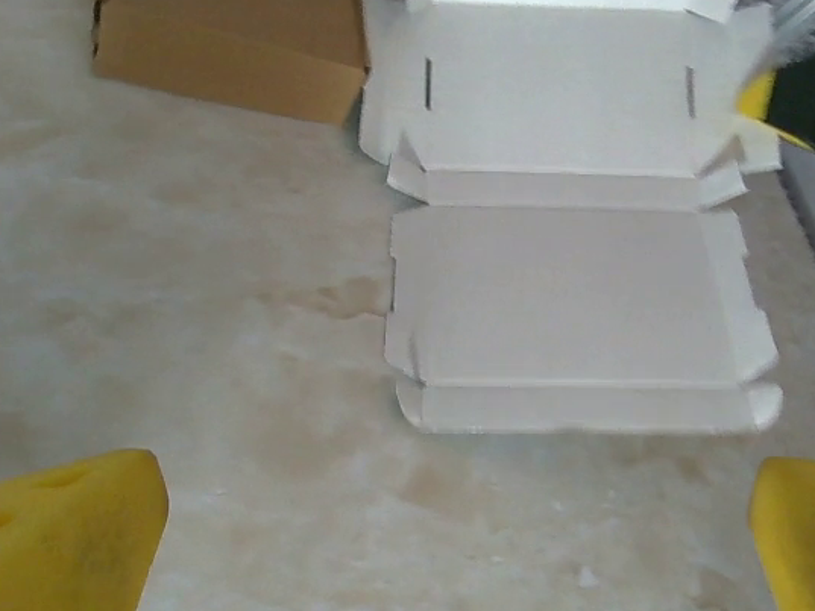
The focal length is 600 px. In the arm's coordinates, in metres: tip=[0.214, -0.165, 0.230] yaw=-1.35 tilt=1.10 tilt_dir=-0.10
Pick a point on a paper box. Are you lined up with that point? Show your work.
Paper box: at (569, 278)
Spot straight below the gripper: (186, 576)
Error right in the image: about 0.190 m
Error up in the image: about 0.182 m
Image right, in the arm's axes = (cos(yaw), sin(yaw)) = (cos(-1.35), sin(-1.35)) = (0.219, -0.976)
Image up, in the arm's axes = (-sin(yaw), cos(yaw)) = (0.976, 0.219)
Move = error right * image right + error up * image up = 0.190 * (0.219, -0.976) + 0.182 * (0.976, 0.219) = (0.219, -0.146) m
New position = tip + move = (0.214, -0.165) + (0.219, -0.146) = (0.433, -0.311) m
Length of the move = sqrt(0.219^2 + (-0.146)^2) = 0.263 m
Lined up (within 0.02 m)? 0.263 >= 0.02, so no
